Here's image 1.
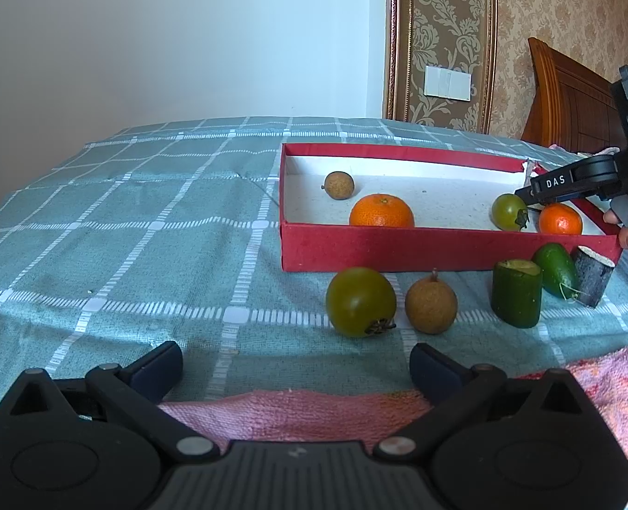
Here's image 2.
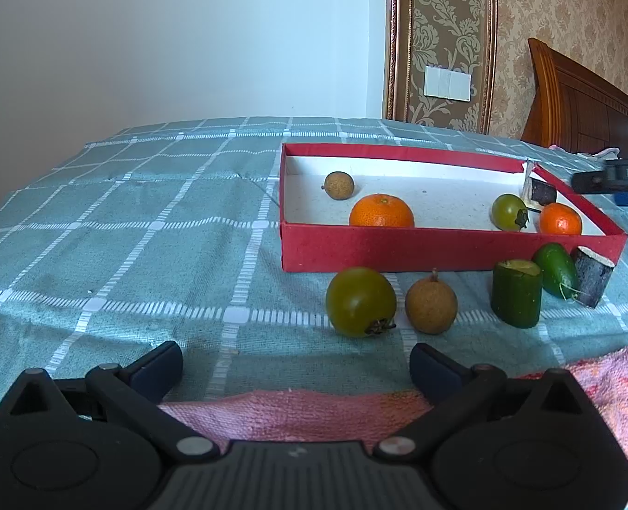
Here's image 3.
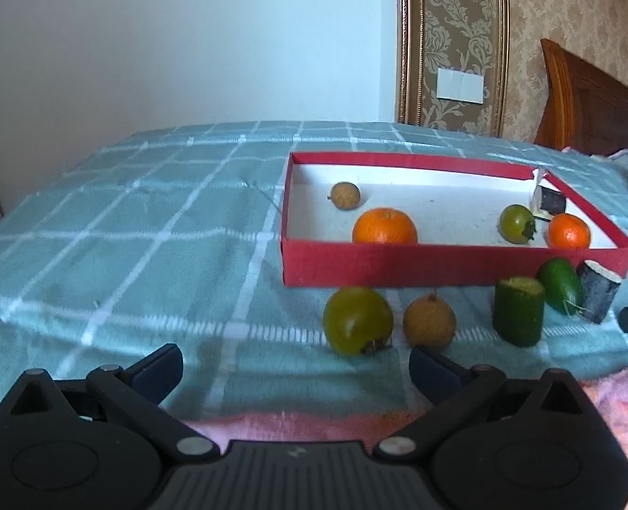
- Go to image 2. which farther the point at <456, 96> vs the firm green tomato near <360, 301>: point at <456, 96>
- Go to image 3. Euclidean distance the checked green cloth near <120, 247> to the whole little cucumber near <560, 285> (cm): 33.5
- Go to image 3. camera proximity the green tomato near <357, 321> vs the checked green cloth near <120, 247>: green tomato
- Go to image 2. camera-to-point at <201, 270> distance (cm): 21.3
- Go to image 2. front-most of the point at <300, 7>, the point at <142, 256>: point at <142, 256>
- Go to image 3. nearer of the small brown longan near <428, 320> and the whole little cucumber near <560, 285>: small brown longan
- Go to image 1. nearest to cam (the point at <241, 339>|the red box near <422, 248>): point at <241, 339>
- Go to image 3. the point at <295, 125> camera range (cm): 64.4
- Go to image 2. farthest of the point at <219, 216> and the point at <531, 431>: point at <219, 216>
